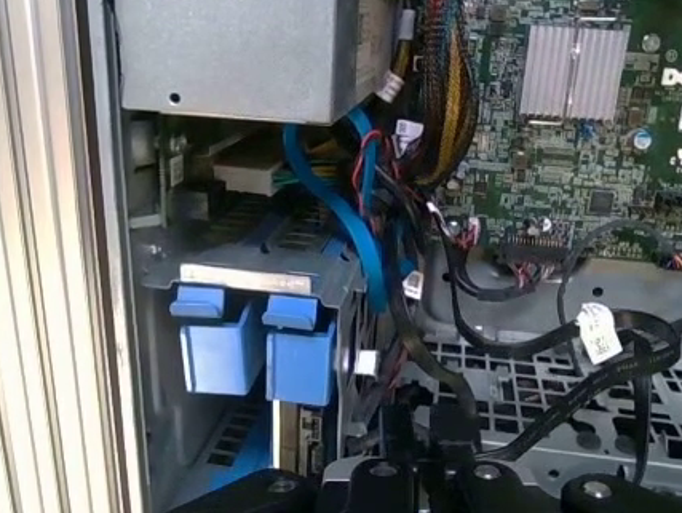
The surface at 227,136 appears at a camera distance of 23.8 centimeters.
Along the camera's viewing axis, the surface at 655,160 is 29.6 centimeters out.
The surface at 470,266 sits 33.8 centimeters from the camera.
